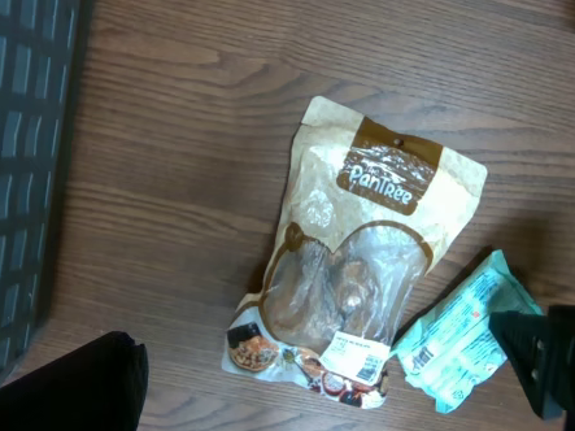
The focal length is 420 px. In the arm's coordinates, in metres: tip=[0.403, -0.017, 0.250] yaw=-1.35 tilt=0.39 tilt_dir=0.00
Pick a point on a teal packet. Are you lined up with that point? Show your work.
Teal packet: at (449, 352)
Spot straight below the gripper: (314, 229)
Offset right in the picture ≈ 0.111 m
Offset up in the picture ≈ -0.102 m
Picture right, in the arm's axes = (cos(yaw), sin(yaw)) = (cos(-1.35), sin(-1.35)) = (0.219, -0.976)
Picture up, in the arm's axes = (-sin(yaw), cos(yaw)) = (0.976, 0.219)
Move = offset right × picture right + offset up × picture up = 0.111 × (0.219, -0.976) + (-0.102) × (0.976, 0.219) = (-0.075, -0.131) m
New position = tip + move = (0.403, -0.017) + (-0.075, -0.131) = (0.328, -0.148) m
Length of the move = √((-0.075)² + (-0.131)²) = 0.151 m
Lined up (within 0.02 m)? 0.151 ≥ 0.02, so no
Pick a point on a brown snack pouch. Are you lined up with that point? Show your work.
Brown snack pouch: at (383, 188)
Spot straight below the gripper: (314, 229)
Offset right in the picture ≈ 0.054 m
Offset up in the picture ≈ 0.031 m
Picture right, in the arm's axes = (cos(yaw), sin(yaw)) = (cos(-1.35), sin(-1.35)) = (0.219, -0.976)
Picture up, in the arm's axes = (-sin(yaw), cos(yaw)) = (0.976, 0.219)
Move = offset right × picture right + offset up × picture up = 0.054 × (0.219, -0.976) + 0.031 × (0.976, 0.219) = (0.042, -0.046) m
New position = tip + move = (0.403, -0.017) + (0.042, -0.046) = (0.445, -0.063) m
Length of the move = √(0.042² + (-0.046)²) = 0.062 m
Lined up (within 0.02 m)? 0.062 ≥ 0.02, so no
